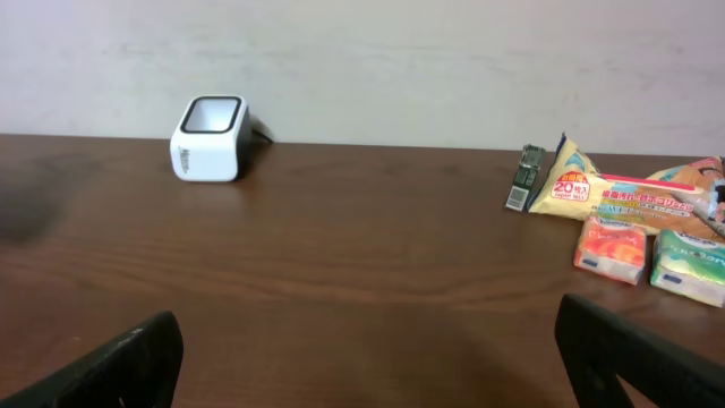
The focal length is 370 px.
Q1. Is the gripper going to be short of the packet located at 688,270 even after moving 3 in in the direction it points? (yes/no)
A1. yes

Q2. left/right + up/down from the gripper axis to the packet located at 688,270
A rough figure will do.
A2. right: 29 cm; down: 12 cm

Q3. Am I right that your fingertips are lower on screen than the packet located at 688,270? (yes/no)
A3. yes

